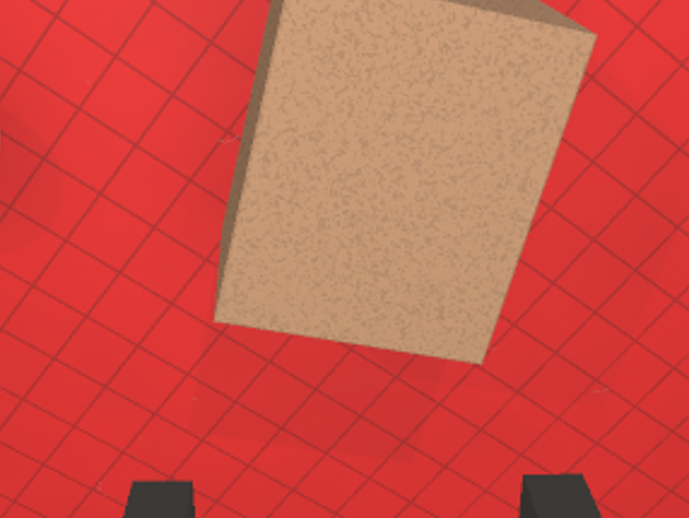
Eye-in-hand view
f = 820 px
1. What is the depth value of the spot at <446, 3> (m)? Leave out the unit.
0.202
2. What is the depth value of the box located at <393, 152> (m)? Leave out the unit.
0.220
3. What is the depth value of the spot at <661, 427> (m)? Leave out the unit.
0.358
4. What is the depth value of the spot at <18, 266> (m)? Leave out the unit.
0.293
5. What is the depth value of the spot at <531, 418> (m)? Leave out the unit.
0.349
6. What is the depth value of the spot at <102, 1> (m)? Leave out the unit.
0.250
